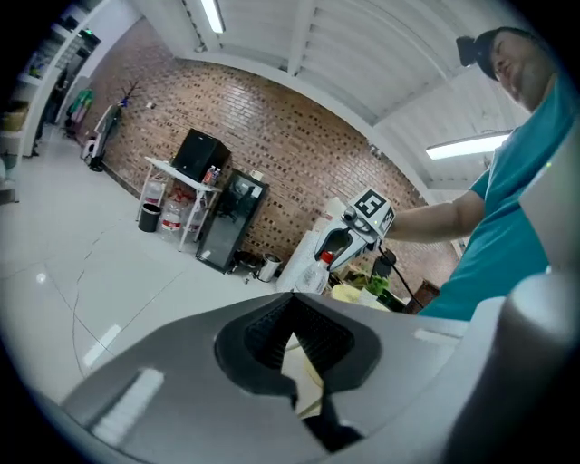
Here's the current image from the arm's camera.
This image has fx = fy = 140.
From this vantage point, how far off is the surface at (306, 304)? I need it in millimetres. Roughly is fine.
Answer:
93 mm.
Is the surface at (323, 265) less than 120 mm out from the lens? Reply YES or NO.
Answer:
NO.
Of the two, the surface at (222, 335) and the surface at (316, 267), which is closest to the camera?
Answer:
The surface at (222, 335).
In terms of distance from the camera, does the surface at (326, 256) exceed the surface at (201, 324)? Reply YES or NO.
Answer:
YES.
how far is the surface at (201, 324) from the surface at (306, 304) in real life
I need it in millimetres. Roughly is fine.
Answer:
70 mm.
